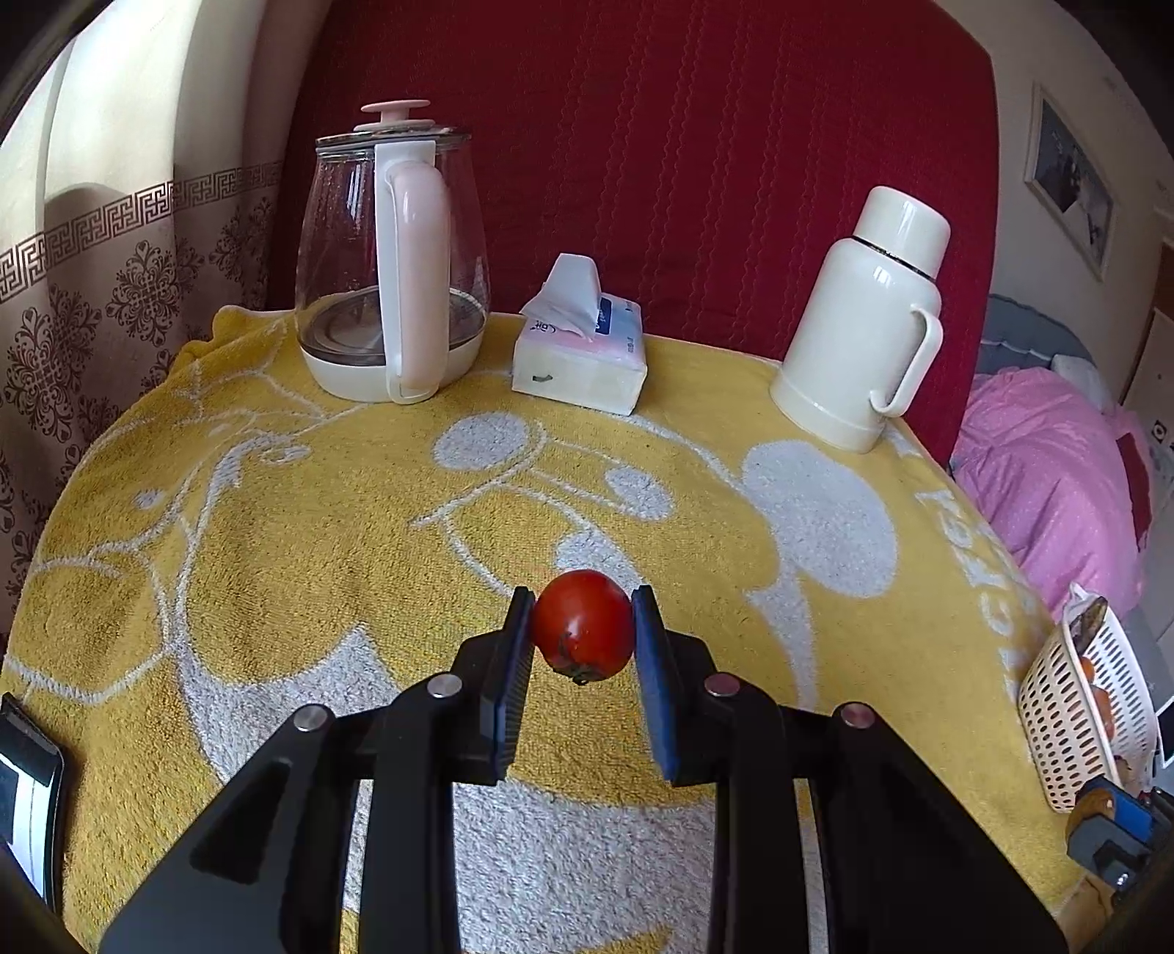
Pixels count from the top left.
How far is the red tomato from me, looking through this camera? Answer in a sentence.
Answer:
The red tomato sits about 10.6 centimetres away.
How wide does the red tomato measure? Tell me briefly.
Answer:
Around 2.8 centimetres, I'd say.
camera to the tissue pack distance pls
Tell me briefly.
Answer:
30.9 centimetres.
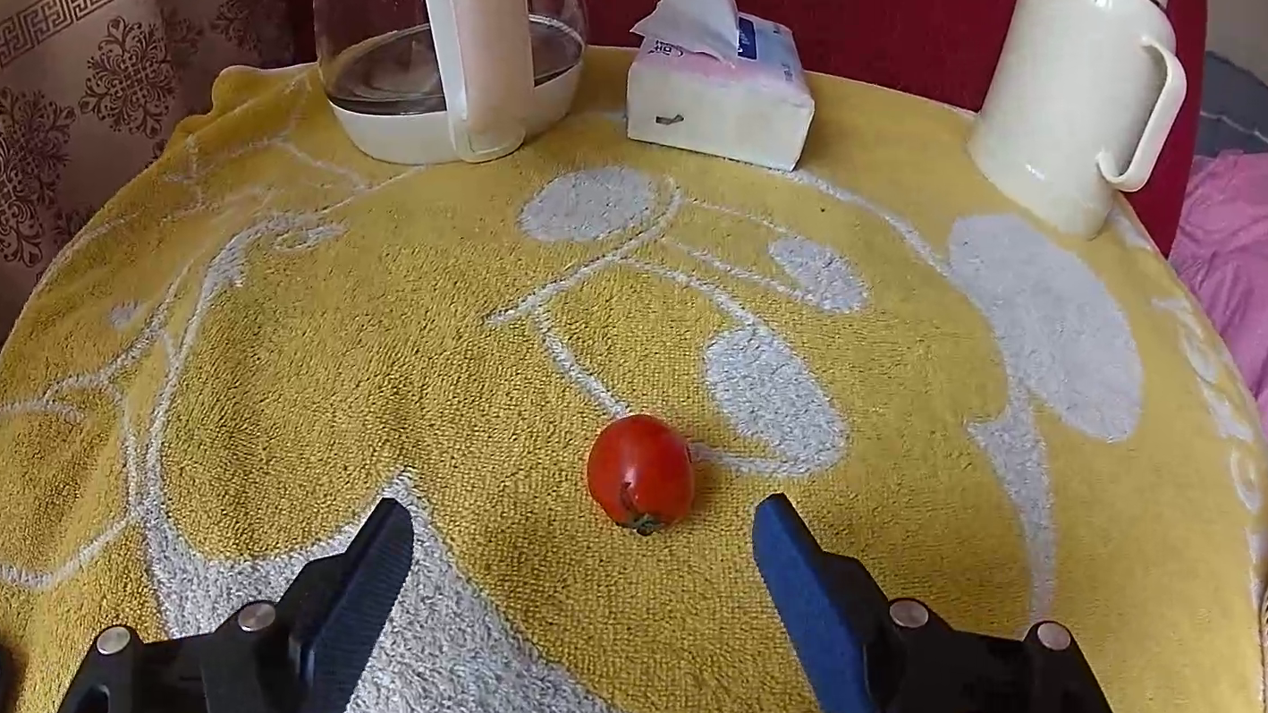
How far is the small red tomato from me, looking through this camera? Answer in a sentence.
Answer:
The small red tomato sits about 13.1 centimetres away.
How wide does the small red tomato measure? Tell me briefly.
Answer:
Around 3.0 centimetres, I'd say.
